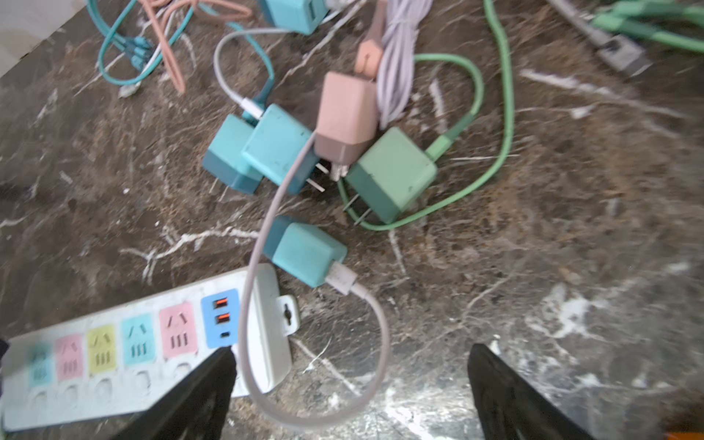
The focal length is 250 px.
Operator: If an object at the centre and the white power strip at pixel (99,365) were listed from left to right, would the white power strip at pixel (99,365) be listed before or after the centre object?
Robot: Before.
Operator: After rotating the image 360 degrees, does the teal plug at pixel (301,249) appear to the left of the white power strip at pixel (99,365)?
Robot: No.
